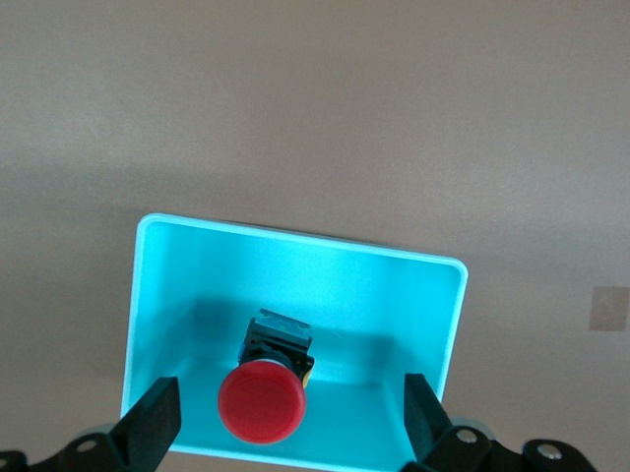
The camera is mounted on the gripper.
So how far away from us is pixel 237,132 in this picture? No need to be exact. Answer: Roughly 22 cm
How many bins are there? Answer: There is one bin.
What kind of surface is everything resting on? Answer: It is a plain, smooth greyish-brown surface.
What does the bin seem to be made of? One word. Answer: Plastic
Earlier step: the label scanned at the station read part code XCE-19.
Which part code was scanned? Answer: Part code XCE-19
